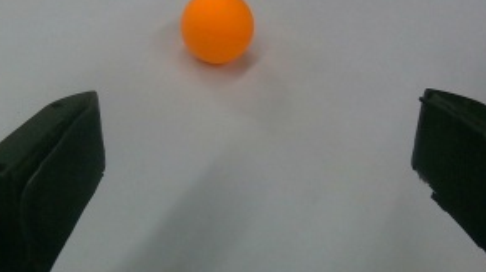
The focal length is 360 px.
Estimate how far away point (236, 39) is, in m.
0.186
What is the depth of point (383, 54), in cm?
22.9
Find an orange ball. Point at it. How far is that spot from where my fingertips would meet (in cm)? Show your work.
Where the fingertips would meet: pixel (253, 109), depth: about 11.4 cm
Orange ball: pixel (217, 19), depth: about 18.2 cm
Ahead = object depth - fingertip depth = 18.2 - 11.4 = 6.8 cm
Right of the fingertips: about -1.2 cm
Down from the fingertips: about -4.1 cm
Total distance = sqrt(ahead^2 + right^2 + down^2) = sqrt(6.8^2 + (-1.2)^2 + (-4.1)^2) = 8.0 cm
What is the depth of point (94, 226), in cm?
13.9
